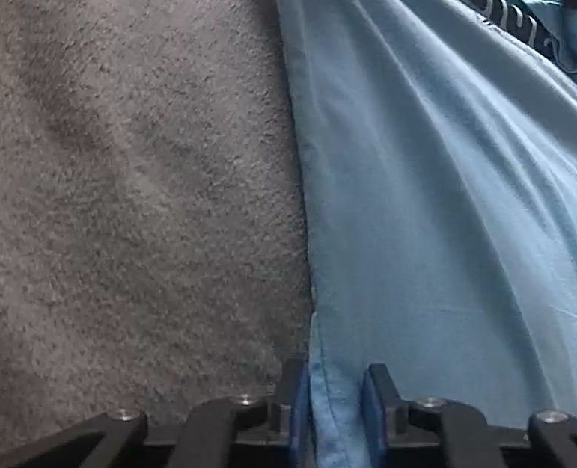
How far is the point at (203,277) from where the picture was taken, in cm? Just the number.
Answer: 15.5
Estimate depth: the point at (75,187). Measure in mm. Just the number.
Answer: 147
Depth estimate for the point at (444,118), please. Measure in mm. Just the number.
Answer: 268
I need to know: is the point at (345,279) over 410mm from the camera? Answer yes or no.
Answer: no
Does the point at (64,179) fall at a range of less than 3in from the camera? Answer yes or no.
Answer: no
